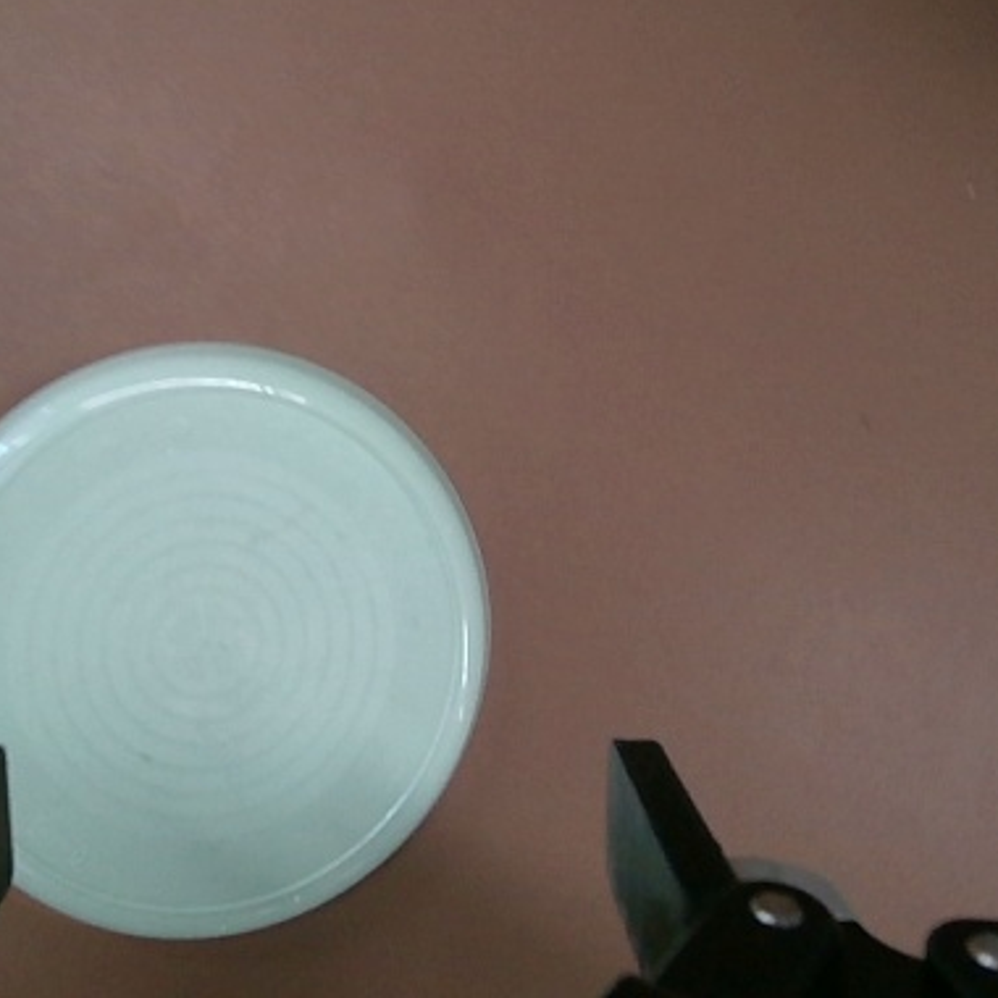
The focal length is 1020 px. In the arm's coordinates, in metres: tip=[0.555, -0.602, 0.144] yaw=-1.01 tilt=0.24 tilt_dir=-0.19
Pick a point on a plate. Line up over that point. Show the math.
Plate: at (198, 589)
Going straight down, the gripper lands at: (263, 630)
Offset right in the image ≈ -0.019 m
Offset up in the image ≈ 0.012 m
Image right, in the arm's axes = (cos(yaw), sin(yaw)) = (cos(-1.01), sin(-1.01)) = (0.532, -0.847)
Image up, in the arm's axes = (-sin(yaw), cos(yaw)) = (0.847, 0.532)
Move = offset right · image right + offset up · image up = -0.019 · (0.532, -0.847) + 0.012 · (0.847, 0.532) = (0.000, 0.022) m
Target = tip + move = (0.555, -0.602) + (0.000, 0.022) = (0.555, -0.580) m
Length of the move = √(0.000² + 0.022²) = 0.022 m
Lined up to begin with (within 0.02 m)? 0.022 ≥ 0.02, so no
